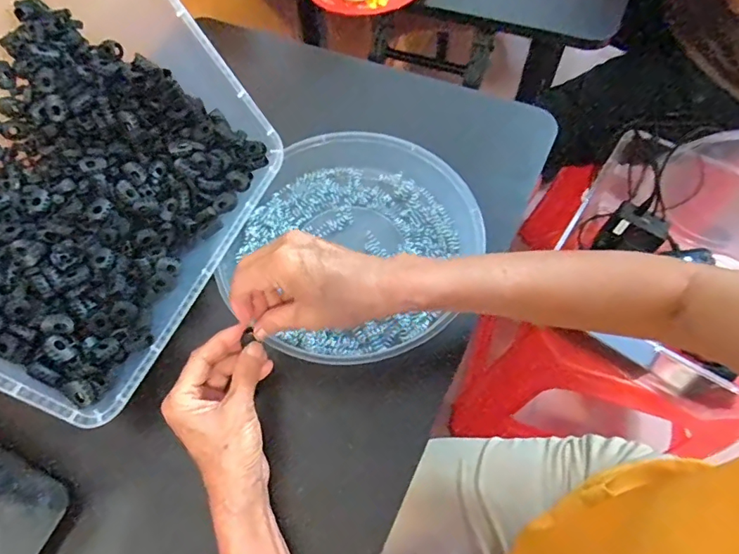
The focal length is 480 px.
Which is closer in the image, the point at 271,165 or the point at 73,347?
the point at 73,347

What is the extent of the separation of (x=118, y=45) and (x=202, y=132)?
100 millimetres

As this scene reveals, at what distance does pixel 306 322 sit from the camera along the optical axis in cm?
33.4

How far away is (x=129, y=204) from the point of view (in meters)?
0.410

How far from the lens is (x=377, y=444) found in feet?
1.293

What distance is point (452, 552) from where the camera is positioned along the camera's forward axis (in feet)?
1.584

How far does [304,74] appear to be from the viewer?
0.649 metres

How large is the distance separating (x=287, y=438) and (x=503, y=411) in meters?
0.700

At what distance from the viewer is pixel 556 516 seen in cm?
42.9

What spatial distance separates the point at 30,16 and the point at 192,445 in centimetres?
37.7

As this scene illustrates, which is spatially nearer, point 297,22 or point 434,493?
point 434,493

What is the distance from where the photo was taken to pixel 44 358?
0.336 meters

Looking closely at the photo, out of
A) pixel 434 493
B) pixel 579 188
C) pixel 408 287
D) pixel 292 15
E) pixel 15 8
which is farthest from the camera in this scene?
pixel 579 188

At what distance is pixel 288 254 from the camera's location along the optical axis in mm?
312

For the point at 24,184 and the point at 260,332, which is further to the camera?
the point at 24,184

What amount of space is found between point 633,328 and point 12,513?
1.444ft

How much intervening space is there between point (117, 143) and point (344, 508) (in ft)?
1.183

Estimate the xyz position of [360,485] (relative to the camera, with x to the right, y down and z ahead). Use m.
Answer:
(-0.008, 0.166, 0.380)

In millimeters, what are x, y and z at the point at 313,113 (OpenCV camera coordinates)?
(-81, -231, 677)

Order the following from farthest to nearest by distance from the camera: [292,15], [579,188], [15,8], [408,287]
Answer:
[579,188]
[292,15]
[15,8]
[408,287]

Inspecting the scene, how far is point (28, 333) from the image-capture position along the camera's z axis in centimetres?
33.6

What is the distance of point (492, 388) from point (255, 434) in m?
0.743

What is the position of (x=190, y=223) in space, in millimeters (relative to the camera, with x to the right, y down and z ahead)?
(-162, -48, 423)
